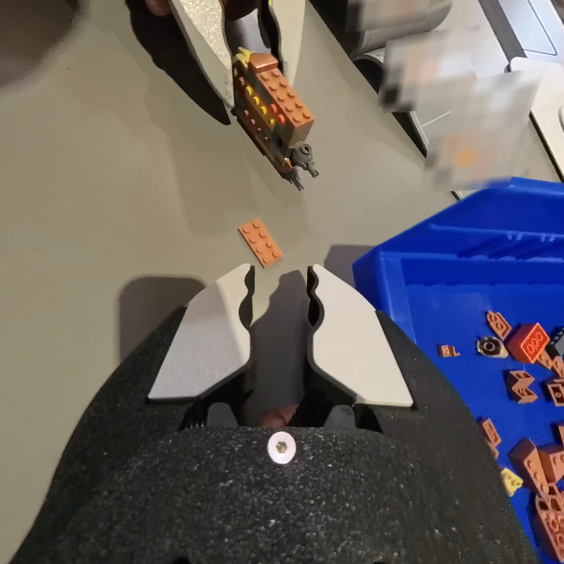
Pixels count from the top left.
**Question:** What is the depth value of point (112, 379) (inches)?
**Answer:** It's about 2.6 in away.

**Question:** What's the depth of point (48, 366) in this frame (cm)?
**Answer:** The camera is 11.9 cm from point (48, 366).

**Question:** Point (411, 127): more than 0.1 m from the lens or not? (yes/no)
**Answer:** yes

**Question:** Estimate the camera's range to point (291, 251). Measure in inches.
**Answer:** Around 6.6 in.

